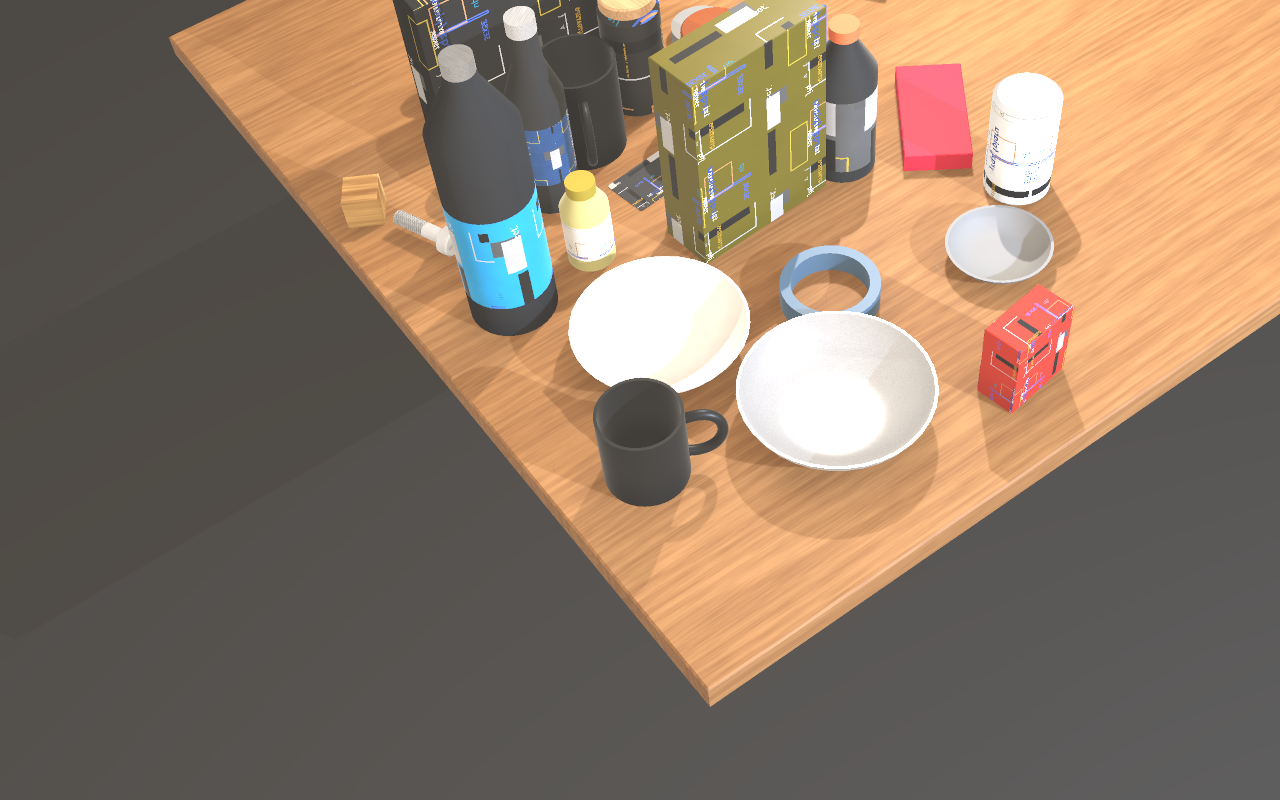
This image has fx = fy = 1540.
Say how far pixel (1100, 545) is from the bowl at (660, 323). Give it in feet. 2.8 ft
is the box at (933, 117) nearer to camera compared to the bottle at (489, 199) No
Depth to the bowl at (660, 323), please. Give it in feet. 4.9 ft
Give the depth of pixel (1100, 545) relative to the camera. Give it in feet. 6.7 ft
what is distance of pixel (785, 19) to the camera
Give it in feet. 4.6 ft
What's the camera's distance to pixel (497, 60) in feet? 5.3 ft
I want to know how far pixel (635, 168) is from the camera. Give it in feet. 5.4 ft
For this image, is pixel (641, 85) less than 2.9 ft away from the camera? No
